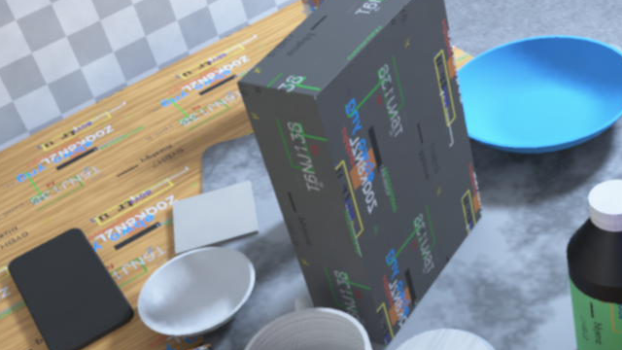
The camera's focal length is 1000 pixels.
### Check which of the tile at <214, 218> and the box at <368, 145> is farther from the camera.
Looks like the tile.

### In this picture, how far from the camera is the bowl at <545, 92>?
Roughly 0.887 m.

### When you look at this photo, can you tell me which of the two, point <133, 137> or the bottle at <615, 281>, is positioned farther away from the camera that took it?
I'd go with point <133, 137>.

### Which of point <332, 320> and point <591, 116> is the camera farther from?
Point <591, 116> is deeper.

### Which one is farther, camera-wise: point <284, 120> or point <214, 200>?
I'd go with point <214, 200>.

